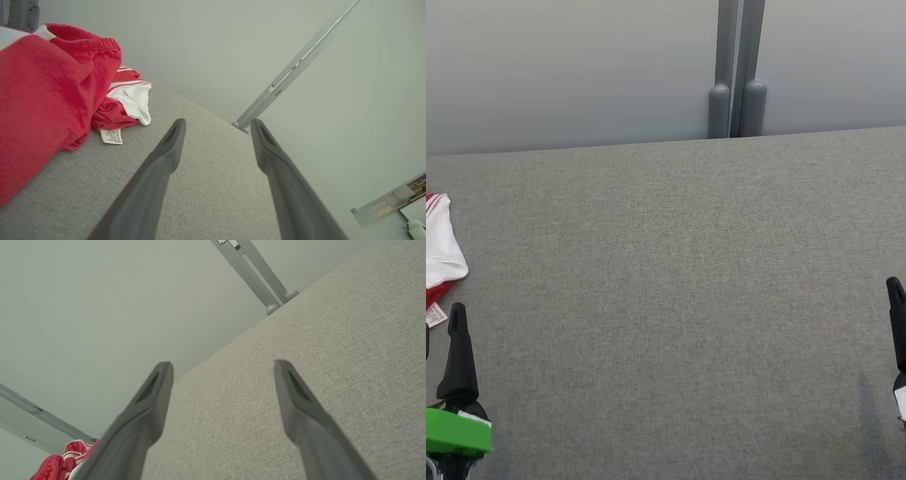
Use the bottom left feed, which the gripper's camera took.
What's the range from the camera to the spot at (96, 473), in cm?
6.4 centimeters
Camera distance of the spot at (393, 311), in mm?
251 millimeters
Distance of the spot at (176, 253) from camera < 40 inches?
Yes
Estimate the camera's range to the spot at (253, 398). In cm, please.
31.0 centimeters
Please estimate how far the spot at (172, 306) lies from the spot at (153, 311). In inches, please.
2.5 inches
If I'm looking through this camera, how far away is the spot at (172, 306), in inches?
30.2 inches
